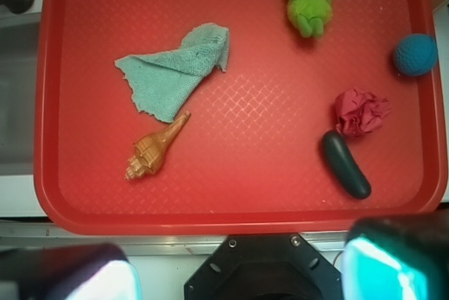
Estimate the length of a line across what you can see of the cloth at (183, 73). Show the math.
Physical size ≈ 10.2 cm
Edge pixels: (132, 95), (227, 56)
Size in the image = √((227 − 132)² + (95 − 56)²) = 103 px
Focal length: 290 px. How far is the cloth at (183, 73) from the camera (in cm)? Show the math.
Depth = focal length × physical size ÷ size in the image = 290 × 10.2 ÷ 103 = 28.7 cm
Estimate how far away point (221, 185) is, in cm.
27.9
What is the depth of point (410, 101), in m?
0.29
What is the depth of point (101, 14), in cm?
28.7
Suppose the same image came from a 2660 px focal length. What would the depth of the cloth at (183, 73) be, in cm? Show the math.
Depth = focal length × physical size ÷ size in the image = 2660 × 10.2 ÷ 103 = 263.4 cm
